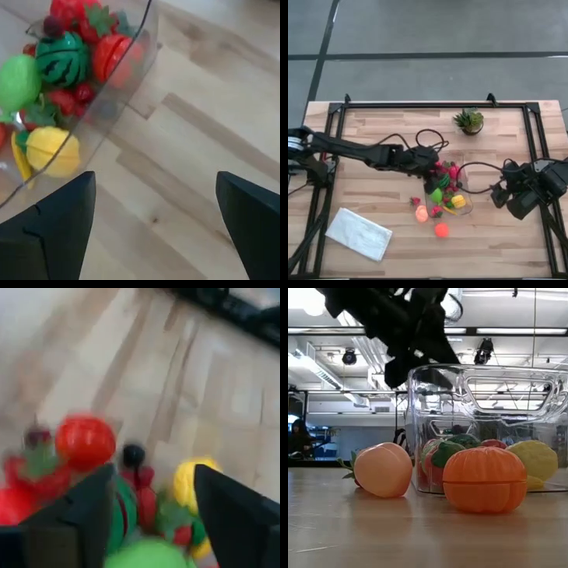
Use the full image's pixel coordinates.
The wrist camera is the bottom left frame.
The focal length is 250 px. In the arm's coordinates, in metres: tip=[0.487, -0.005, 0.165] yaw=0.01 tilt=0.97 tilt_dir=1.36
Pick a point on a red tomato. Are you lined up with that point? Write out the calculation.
Red tomato: at (85, 440)
Going straight down, the gripper lands at: (93, 537)
Gap right in the image ≈ -0.023 m
Gap up in the image ≈ 0.063 m
Image right, in the arm's axes = (cos(yaw), sin(yaw)) = (cos(0.01), sin(0.01)) = (1.000, 0.010)
Image up, in the arm's axes = (-sin(yaw), cos(yaw)) = (-0.010, 1.000)
Move = gap right · image right + gap up · image up = -0.023 · (1.000, 0.010) + 0.063 · (-0.010, 1.000) = (-0.024, 0.063) m
Goal = tip + move = (0.487, -0.005) + (-0.024, 0.063) = (0.463, 0.058) m
Distance to move = √((-0.024)² + 0.063²) = 0.067 m
Lined up (within 0.02 m)? 0.067 ≥ 0.02, so no
